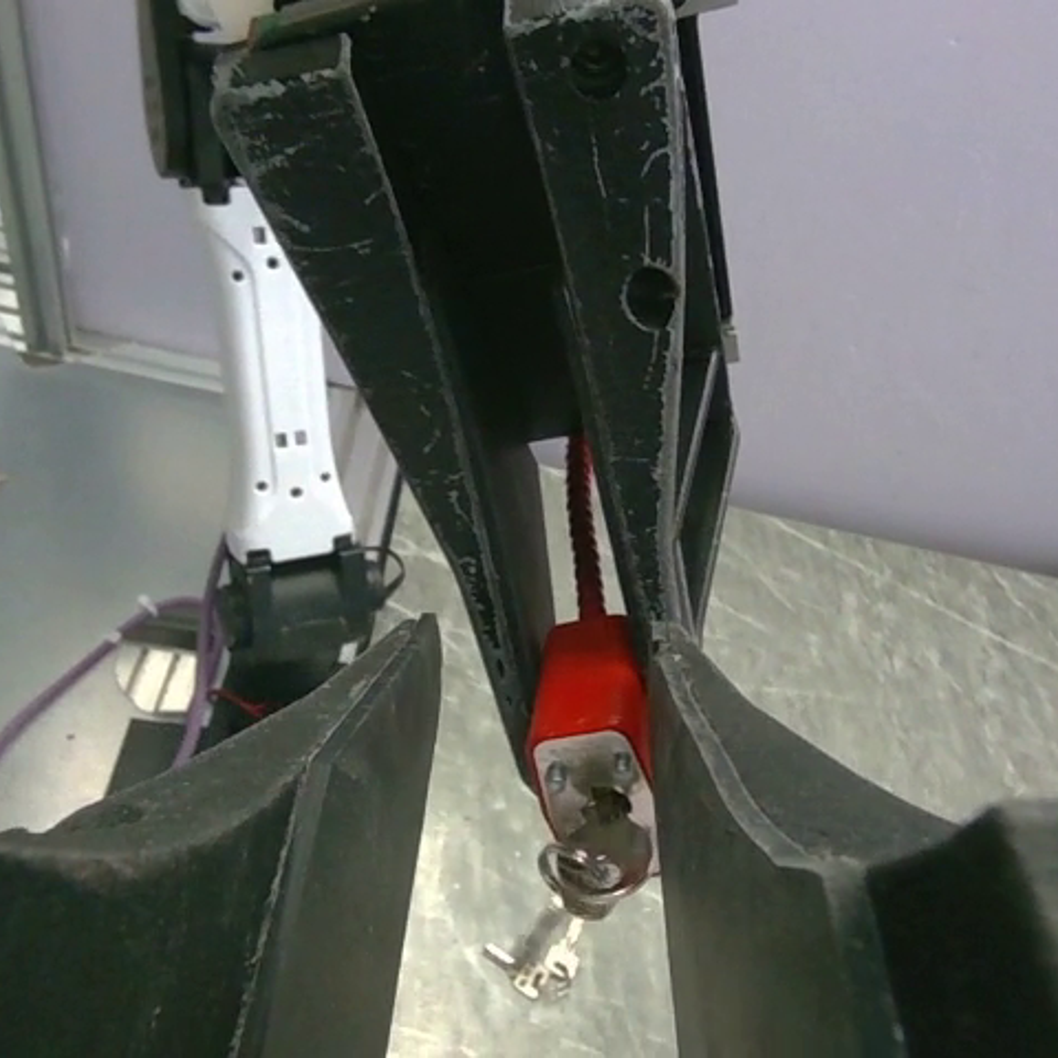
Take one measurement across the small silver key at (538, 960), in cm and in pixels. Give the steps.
True size ~ 5.2 cm
Edge pixels: (510, 980), (581, 931)
Size in pixels = sqrt((581 - 510)**2 + (980 - 931)**2) = 86 px
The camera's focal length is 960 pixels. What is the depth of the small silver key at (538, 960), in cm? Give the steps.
Distance = focal length * true size / size in pixels = 960 * 5.2 / 86 = 58.0 cm
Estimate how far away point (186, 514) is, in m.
0.71
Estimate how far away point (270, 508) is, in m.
0.51
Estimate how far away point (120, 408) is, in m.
0.76
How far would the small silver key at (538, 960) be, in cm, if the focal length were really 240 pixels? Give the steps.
Distance = focal length * true size / size in pixels = 240 * 5.2 / 86 = 14.5 cm
